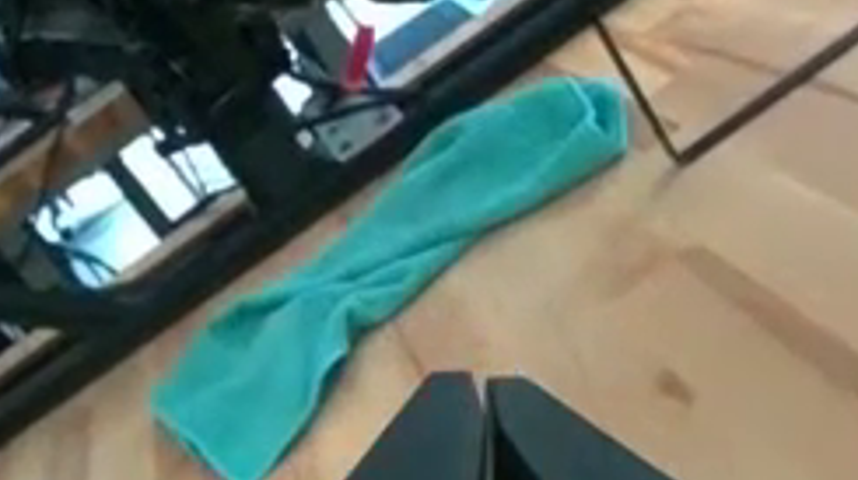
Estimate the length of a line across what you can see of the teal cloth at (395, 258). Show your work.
Physical size ~ 26.9 cm
Opposite edges: (185, 448), (591, 81)
Size in pixels = sqrt((591 - 185)**2 + (448 - 81)**2) = 547 px
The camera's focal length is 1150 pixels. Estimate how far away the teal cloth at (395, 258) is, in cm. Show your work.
Distance = focal length * physical size / size in pixels = 1150 * 26.9 / 547 = 56.6 cm
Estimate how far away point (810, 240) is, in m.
0.408
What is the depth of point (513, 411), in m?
0.095
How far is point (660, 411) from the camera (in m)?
0.379
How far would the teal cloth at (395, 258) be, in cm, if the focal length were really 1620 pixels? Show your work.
Distance = focal length * physical size / size in pixels = 1620 * 26.9 / 547 = 79.7 cm
